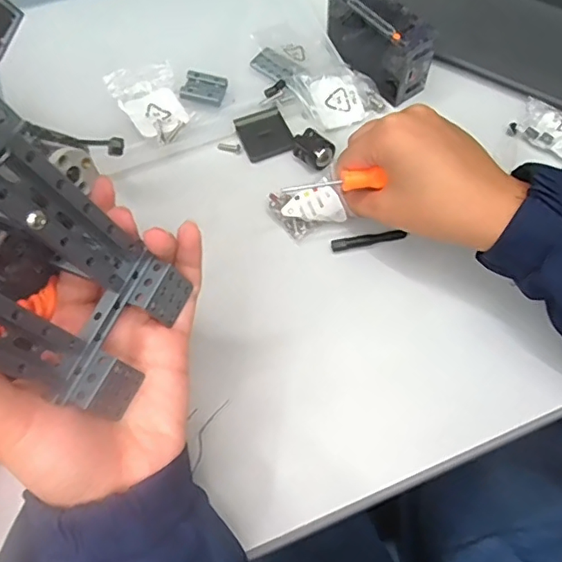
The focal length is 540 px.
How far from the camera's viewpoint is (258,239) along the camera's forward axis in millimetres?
376

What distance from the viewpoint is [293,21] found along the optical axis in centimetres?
45.2

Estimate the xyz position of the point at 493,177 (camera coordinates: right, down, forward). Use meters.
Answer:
(0.121, -0.059, 0.301)

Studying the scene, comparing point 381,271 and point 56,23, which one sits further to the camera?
point 56,23

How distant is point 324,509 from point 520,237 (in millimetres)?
184

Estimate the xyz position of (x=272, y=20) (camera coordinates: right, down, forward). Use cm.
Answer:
(-0.7, -22.5, 45.7)

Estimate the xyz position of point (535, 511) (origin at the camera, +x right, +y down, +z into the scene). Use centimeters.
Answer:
(20.1, 18.2, 42.9)

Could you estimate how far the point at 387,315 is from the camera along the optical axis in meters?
0.352

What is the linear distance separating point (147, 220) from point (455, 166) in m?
0.217

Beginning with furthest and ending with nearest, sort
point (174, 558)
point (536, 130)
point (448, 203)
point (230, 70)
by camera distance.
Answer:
point (230, 70) > point (536, 130) > point (448, 203) > point (174, 558)

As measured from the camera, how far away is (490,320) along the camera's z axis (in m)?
0.340

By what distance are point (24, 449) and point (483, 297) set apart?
0.268 m

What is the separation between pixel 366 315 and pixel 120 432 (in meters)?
0.171

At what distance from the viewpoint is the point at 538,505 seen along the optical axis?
1.412ft

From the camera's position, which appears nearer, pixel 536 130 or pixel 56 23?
pixel 536 130

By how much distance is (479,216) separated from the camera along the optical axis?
0.967 ft

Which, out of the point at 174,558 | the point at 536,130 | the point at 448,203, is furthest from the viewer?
the point at 536,130

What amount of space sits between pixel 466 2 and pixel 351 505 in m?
0.434

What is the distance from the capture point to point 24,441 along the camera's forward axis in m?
0.216

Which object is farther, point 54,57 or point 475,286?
point 54,57

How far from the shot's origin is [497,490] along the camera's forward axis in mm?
440

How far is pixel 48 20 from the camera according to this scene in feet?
1.517

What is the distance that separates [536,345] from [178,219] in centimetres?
25.4
